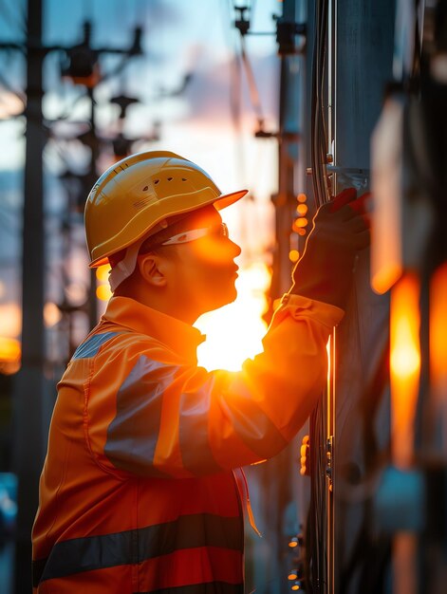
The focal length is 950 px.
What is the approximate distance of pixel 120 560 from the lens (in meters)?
2.51

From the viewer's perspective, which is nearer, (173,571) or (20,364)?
(173,571)

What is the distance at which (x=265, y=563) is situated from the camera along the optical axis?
17422 millimetres

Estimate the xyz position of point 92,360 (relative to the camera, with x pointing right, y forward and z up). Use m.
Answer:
(-0.35, 2.55, -0.17)

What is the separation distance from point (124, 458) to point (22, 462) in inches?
308

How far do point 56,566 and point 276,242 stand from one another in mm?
8421

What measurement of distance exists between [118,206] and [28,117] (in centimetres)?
772

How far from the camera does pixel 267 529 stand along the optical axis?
19.9 metres

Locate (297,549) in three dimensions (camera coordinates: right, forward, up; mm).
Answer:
(481, 6176, -1644)

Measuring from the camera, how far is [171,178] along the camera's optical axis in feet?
9.61

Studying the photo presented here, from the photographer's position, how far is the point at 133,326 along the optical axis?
2.73 m

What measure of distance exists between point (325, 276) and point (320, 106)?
0.67 meters

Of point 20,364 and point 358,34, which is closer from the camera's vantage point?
point 358,34

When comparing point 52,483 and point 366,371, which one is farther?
point 52,483

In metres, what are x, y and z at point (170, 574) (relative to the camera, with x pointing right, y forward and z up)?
(-0.14, 2.53, -0.74)

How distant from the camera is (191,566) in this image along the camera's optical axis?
2.55m

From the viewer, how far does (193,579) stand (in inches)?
100

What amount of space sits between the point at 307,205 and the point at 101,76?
30.4 ft

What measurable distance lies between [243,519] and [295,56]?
602 cm

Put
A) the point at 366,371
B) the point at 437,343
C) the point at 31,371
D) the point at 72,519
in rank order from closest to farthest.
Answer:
the point at 437,343 → the point at 366,371 → the point at 72,519 → the point at 31,371

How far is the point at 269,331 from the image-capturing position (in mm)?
2309

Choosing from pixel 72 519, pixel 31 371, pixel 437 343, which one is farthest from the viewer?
pixel 31 371

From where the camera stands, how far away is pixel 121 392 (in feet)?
7.71
